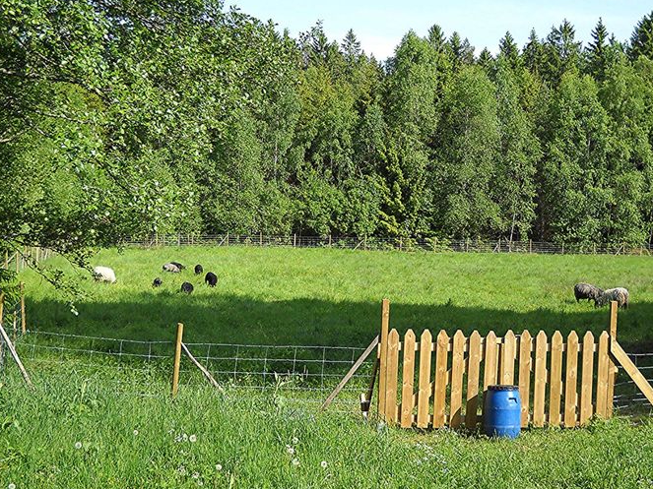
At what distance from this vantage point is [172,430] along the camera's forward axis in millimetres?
8611

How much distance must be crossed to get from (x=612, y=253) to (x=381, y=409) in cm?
4974

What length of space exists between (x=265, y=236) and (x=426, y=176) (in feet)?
44.2

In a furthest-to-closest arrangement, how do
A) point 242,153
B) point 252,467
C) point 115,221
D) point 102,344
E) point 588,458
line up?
point 242,153, point 102,344, point 115,221, point 588,458, point 252,467

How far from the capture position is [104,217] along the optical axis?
453 inches

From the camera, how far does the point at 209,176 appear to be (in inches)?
2418

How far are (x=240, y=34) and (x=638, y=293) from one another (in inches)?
825

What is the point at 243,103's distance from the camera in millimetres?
12268

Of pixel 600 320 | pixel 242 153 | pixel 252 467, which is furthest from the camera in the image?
pixel 242 153

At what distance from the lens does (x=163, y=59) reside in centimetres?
1138

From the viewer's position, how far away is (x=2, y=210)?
11763 millimetres

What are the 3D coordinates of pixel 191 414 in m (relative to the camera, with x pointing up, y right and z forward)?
(-1.88, -1.49, 9.23)

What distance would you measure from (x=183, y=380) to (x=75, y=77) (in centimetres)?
550

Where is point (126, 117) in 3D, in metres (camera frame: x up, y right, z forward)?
(1.56, -2.45, 10.14)

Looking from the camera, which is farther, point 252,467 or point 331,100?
point 331,100

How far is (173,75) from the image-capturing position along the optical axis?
11.7 metres

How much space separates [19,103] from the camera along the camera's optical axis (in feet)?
36.1

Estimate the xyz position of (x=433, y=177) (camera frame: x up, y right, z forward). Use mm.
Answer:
(5241, 8399, 64050)

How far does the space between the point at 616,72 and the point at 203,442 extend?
69569mm

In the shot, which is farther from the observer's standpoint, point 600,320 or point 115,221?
point 600,320

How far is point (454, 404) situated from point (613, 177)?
55366 millimetres

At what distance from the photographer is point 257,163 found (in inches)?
2498

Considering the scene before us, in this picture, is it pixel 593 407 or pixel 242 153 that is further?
pixel 242 153
